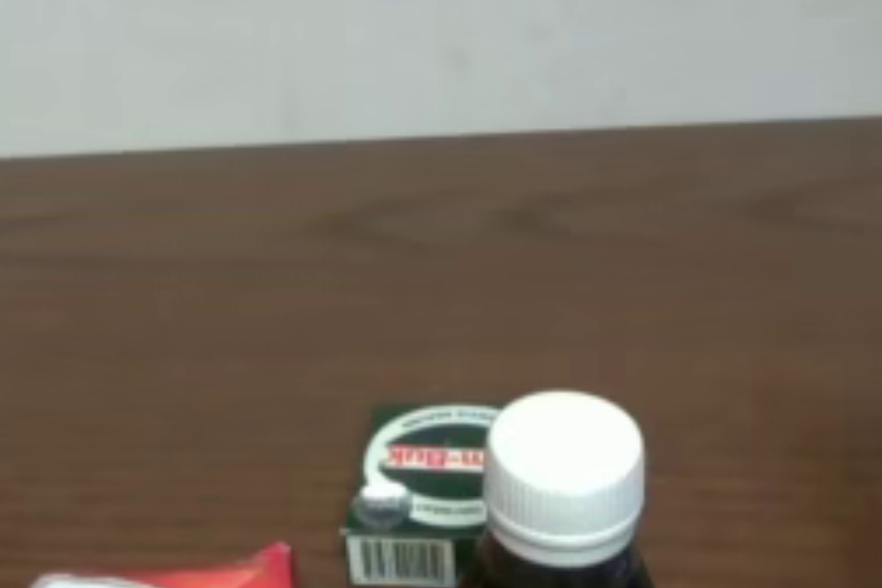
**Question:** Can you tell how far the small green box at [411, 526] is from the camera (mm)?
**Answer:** 325

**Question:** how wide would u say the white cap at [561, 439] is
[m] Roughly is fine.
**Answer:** 0.03

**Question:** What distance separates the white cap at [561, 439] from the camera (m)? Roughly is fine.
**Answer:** 0.21

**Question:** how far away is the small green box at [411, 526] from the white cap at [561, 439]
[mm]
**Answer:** 119

